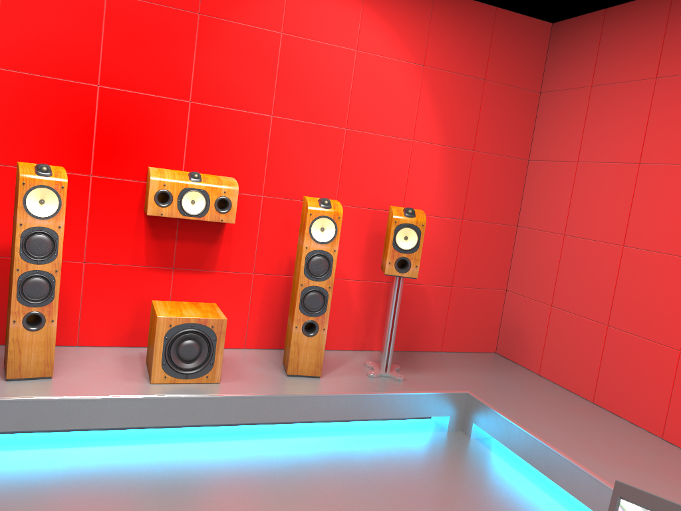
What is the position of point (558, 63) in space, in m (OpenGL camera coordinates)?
(1.56, 1.37, -4.21)

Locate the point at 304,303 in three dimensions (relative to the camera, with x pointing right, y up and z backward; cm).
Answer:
(-20, -28, -338)

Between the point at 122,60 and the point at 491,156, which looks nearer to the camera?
the point at 122,60

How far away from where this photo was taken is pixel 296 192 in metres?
3.80

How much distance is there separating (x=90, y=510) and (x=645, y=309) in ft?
9.94

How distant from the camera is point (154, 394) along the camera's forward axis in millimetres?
2918

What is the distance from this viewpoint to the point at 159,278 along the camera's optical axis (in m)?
3.57

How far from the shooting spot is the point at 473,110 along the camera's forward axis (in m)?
4.18

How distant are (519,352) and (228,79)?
279 centimetres

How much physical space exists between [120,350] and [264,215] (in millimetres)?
1184

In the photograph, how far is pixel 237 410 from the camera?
10.0 feet

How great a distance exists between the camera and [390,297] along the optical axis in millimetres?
3663

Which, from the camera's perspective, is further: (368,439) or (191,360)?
(368,439)

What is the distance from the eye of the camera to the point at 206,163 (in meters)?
3.56

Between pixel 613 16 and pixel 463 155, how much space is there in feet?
4.18

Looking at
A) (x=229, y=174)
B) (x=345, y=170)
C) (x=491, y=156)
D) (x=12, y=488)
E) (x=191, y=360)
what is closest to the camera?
(x=12, y=488)

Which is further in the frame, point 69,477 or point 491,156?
point 491,156

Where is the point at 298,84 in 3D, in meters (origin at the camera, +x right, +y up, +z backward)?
(-0.26, 1.07, -3.68)

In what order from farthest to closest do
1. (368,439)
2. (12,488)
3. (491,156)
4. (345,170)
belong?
(491,156) → (345,170) → (368,439) → (12,488)

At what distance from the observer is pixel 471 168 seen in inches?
167

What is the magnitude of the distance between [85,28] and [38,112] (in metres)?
0.52

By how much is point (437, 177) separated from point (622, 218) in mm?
1223

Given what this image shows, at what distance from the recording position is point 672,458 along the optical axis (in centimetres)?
299
